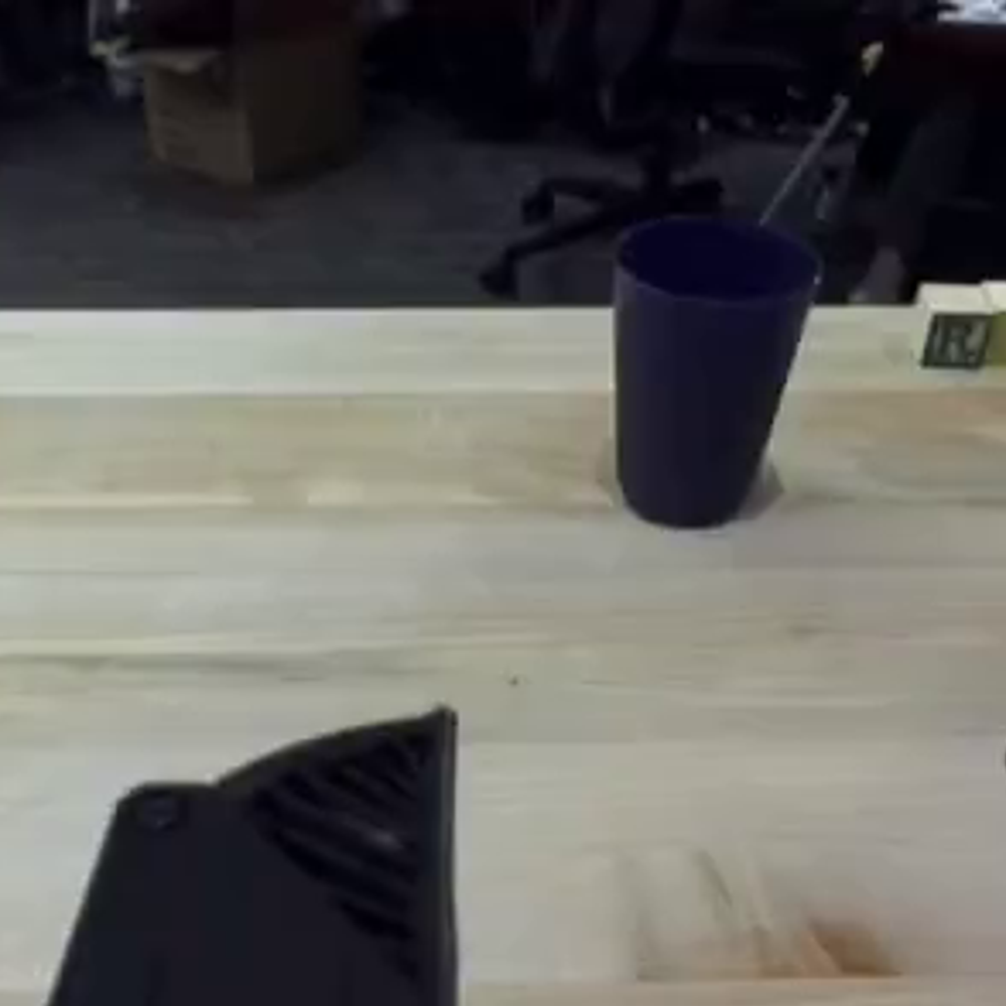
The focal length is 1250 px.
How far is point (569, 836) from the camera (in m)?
0.391
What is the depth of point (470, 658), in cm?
45.1
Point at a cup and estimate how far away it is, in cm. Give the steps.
Position in the image: (682, 330)
Endpoints: (718, 220), (718, 521)
Size in pixels = 521 - 220 = 301 px
Real size ≈ 11.7 cm
Distance from the camera = focal length * real size / size in pixels = 1250 * 11.7 / 301 = 48.6 cm
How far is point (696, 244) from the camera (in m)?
0.488
